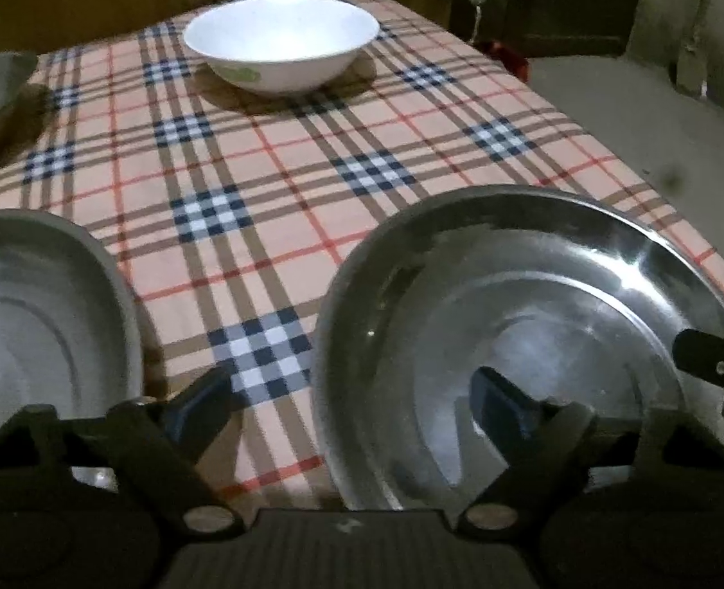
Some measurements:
(1) How far back from the lens is the spot at (620, 256)?
[1] 5 cm [2] 10 cm [3] 22 cm
Solution: 3
(2) How far back from the lens is the spot at (151, 500)?
[1] 6 cm [2] 4 cm [3] 2 cm [4] 1 cm
Solution: 1
(3) How far back from the lens is the spot at (431, 492)?
[1] 16 cm [2] 27 cm
Solution: 1
(4) How far back from the lens is the spot at (230, 184)?
[1] 27 cm [2] 13 cm [3] 55 cm
Solution: 1
(5) How far back from the lens is the spot at (528, 326)?
[1] 21 cm [2] 9 cm
Solution: 1
(6) How far back from the lens is the spot at (279, 136)?
[1] 48 cm [2] 75 cm [3] 30 cm [4] 118 cm
Solution: 3
(7) Tell me the distance from the viewpoint to the spot at (429, 350).
[1] 12 cm [2] 33 cm [3] 55 cm [4] 19 cm
Solution: 4
